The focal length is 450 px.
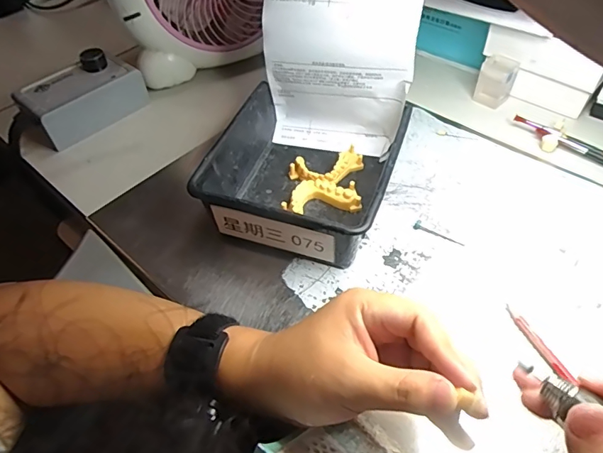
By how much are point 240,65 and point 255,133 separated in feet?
0.656

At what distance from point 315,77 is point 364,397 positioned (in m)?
0.330

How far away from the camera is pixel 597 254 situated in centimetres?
40.1

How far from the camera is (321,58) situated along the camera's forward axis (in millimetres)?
444

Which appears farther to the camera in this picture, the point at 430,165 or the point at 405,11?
the point at 430,165

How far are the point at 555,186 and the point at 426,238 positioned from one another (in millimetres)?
158

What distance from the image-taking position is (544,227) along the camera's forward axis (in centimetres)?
42.3

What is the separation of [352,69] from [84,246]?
1.027ft

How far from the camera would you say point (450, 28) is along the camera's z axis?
2.018 ft

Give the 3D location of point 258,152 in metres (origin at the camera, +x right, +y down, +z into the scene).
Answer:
(-0.047, -0.081, 0.494)

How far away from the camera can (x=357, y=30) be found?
42.0 centimetres

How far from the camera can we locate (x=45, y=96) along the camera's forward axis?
0.523 m

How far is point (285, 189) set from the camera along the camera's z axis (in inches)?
18.49

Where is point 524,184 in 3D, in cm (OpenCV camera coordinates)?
(22.9, -4.3, 46.5)

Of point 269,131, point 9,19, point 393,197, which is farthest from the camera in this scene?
point 9,19

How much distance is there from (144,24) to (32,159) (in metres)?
0.206

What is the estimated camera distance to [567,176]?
474 mm

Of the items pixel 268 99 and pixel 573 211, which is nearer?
pixel 573 211

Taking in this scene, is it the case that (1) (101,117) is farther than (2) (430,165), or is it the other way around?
(1) (101,117)

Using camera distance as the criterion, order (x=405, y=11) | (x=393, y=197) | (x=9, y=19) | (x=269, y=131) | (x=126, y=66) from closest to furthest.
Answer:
1. (x=405, y=11)
2. (x=393, y=197)
3. (x=269, y=131)
4. (x=126, y=66)
5. (x=9, y=19)

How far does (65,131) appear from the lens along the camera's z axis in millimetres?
521

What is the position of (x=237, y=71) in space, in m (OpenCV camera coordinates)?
(-0.090, -0.217, 0.635)

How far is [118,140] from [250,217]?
0.943 feet
